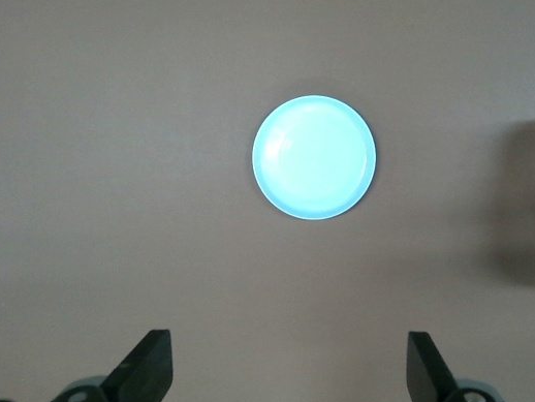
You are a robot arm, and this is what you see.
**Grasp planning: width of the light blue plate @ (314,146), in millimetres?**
184 mm

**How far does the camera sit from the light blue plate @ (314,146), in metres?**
0.612 m

